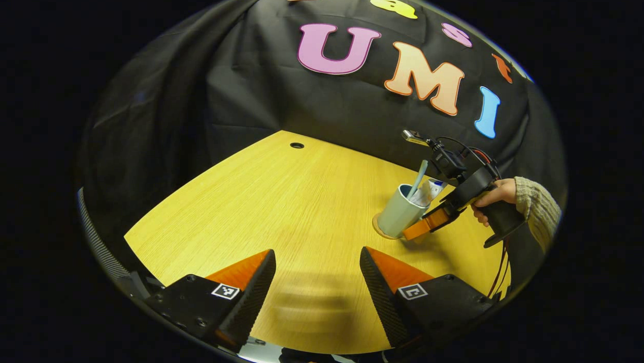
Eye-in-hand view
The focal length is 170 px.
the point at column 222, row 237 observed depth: 23.3 centimetres
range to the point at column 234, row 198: 31.8 centimetres
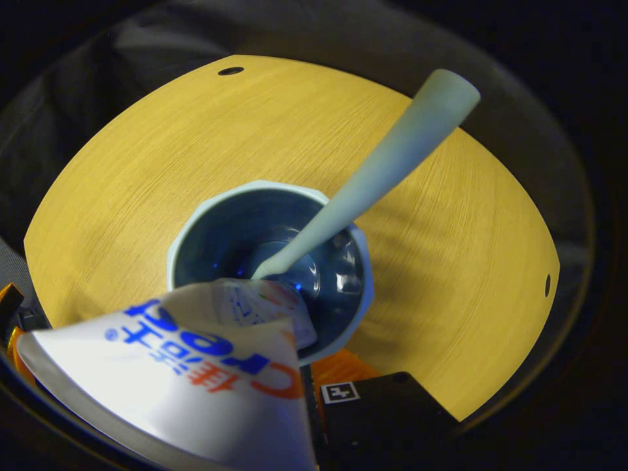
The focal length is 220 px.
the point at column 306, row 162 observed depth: 22.9 centimetres
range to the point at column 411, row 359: 17.9 centimetres
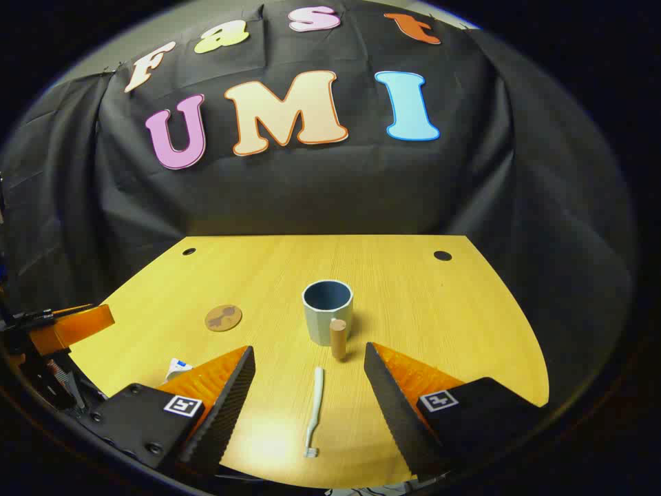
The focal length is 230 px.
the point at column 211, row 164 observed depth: 63.5 centimetres
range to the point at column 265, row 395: 25.4 centimetres
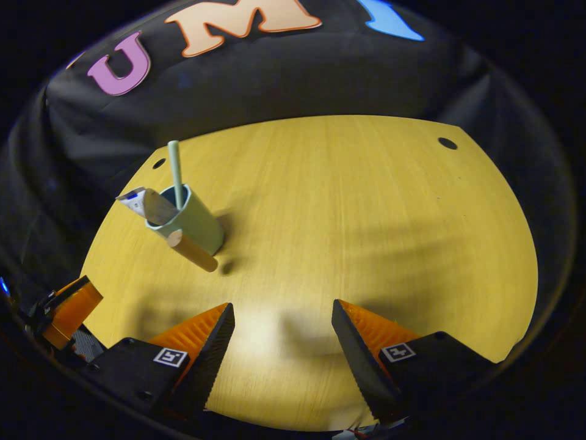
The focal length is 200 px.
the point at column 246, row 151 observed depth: 46.2 centimetres
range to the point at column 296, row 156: 42.0 centimetres
